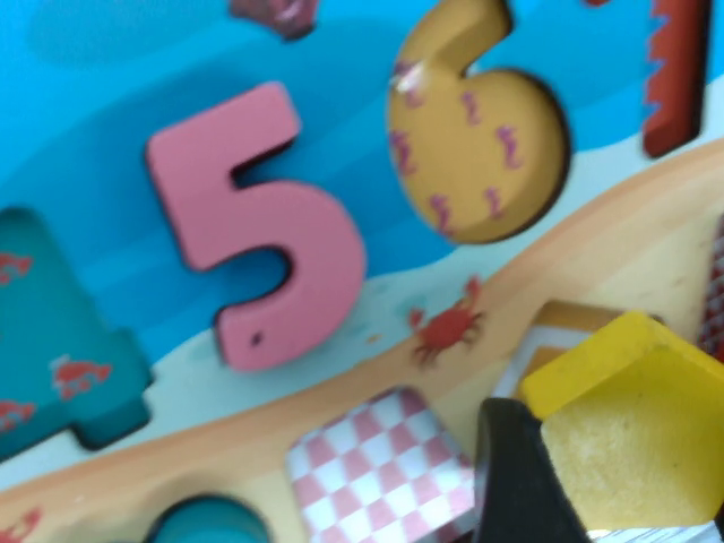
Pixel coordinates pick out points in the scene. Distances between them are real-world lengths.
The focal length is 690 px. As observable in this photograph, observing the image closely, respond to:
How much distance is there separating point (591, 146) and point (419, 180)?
2.9 cm

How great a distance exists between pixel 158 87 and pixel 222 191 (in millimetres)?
18

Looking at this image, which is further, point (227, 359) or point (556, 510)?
point (227, 359)

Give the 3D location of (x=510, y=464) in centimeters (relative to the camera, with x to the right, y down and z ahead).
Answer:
(1.9, 2.4, 9.0)

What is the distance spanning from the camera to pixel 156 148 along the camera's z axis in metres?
0.095

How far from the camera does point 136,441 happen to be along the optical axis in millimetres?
109

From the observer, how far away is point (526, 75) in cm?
11.3

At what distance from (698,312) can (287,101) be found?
3.23 inches

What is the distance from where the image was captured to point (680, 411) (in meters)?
0.105

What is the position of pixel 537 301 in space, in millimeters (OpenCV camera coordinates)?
(30, 4, 118)

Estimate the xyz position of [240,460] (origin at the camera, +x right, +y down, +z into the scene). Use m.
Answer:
(-0.020, 0.030, 0.113)

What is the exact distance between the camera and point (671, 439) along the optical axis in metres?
0.107

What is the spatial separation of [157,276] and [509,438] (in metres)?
0.057

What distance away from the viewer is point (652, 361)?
10.2 cm

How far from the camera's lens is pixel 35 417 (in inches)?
4.26

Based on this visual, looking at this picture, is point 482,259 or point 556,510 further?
point 482,259

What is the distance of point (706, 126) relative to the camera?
11.9 cm

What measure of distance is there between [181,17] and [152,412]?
59mm

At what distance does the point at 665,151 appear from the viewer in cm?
11.8

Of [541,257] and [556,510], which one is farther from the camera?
[541,257]
